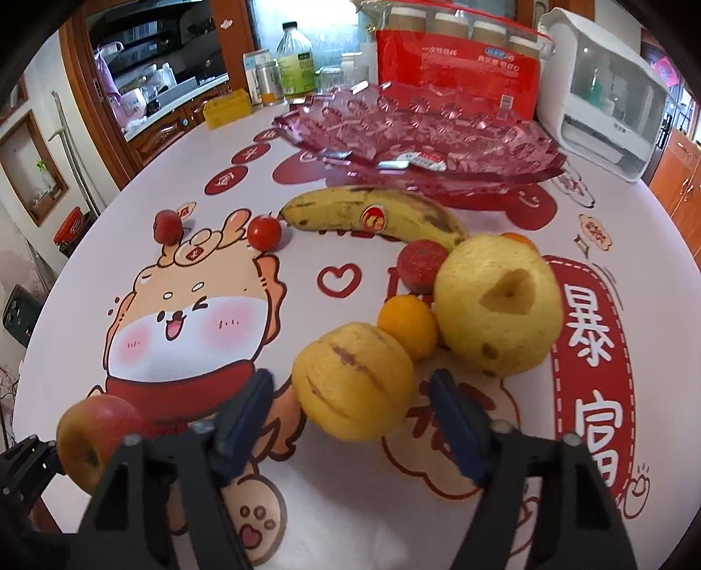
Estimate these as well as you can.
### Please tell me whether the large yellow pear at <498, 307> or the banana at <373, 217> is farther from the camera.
The banana

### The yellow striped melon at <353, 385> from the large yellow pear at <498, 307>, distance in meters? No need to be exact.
~0.07 m

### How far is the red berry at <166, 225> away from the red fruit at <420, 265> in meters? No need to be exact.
~0.23 m

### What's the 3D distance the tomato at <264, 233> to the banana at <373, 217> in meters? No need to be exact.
~0.08 m

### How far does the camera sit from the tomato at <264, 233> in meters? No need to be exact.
~0.18 m

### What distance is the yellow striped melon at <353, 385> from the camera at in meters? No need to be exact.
~0.09 m

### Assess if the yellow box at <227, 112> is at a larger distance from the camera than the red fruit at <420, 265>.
Yes

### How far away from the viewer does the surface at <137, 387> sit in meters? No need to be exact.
~0.14 m

